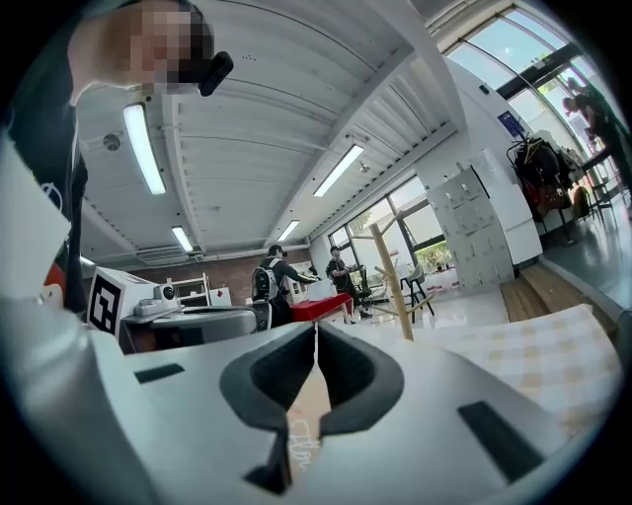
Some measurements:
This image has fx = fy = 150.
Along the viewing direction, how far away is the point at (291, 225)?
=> 366.1 centimeters
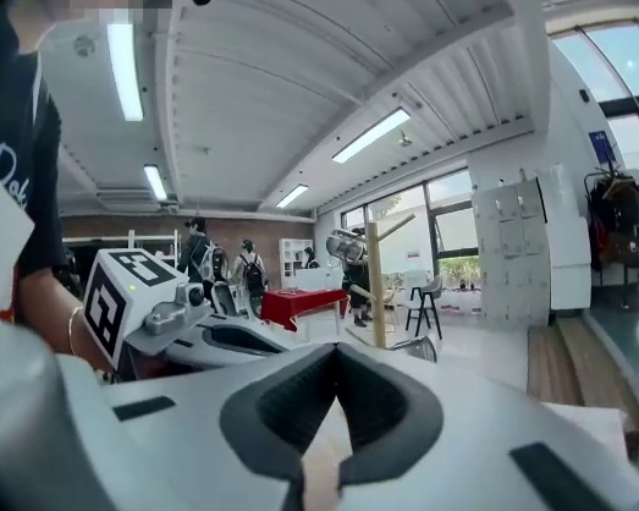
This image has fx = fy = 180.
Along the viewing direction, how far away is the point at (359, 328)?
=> 282.7 centimeters
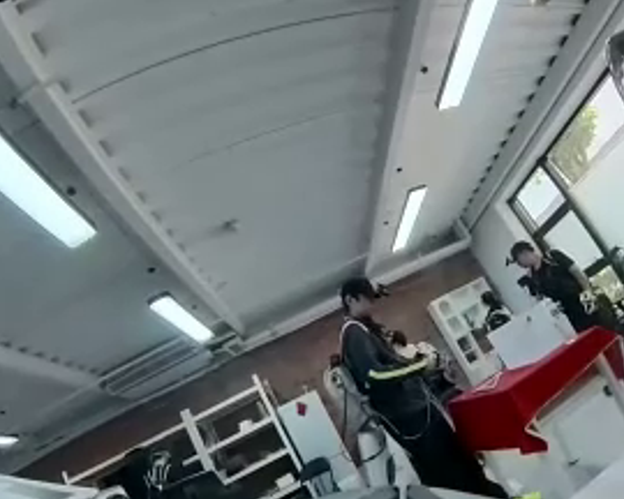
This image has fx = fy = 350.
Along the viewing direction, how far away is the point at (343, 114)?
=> 260.0 centimeters
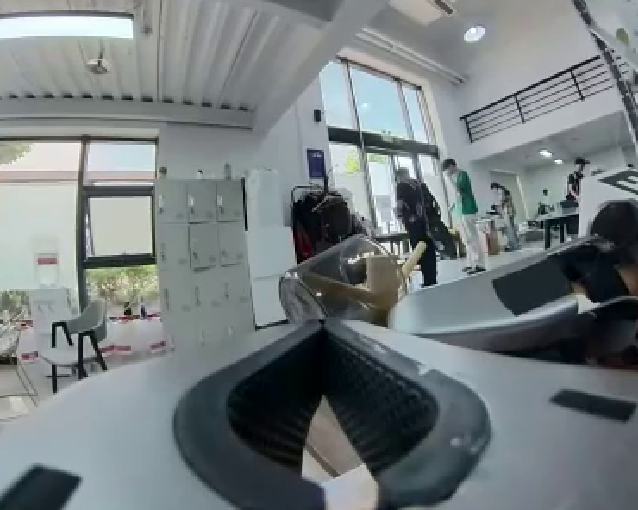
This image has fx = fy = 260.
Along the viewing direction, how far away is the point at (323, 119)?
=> 375.8 centimeters
